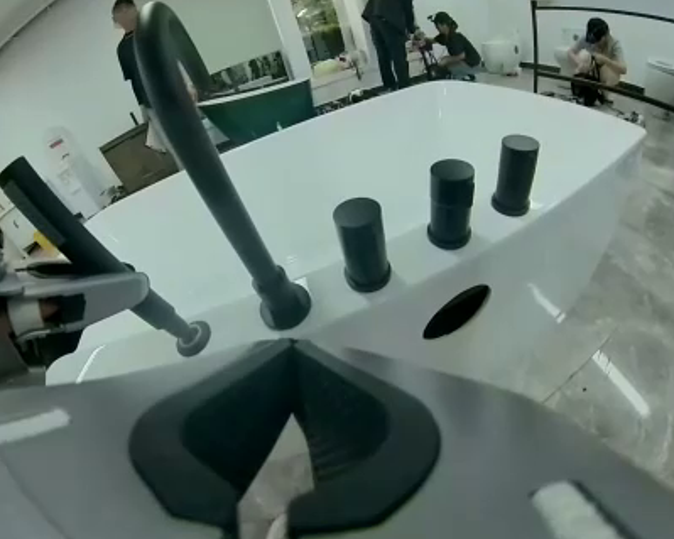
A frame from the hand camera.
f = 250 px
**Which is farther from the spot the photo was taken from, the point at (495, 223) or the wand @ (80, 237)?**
point at (495, 223)

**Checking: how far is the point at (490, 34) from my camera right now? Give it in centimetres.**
263.6

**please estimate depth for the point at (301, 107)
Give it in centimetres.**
223.0

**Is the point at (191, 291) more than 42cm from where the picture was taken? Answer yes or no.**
Yes.

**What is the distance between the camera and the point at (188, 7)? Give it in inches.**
62.3

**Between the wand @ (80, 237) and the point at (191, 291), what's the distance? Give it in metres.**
0.816

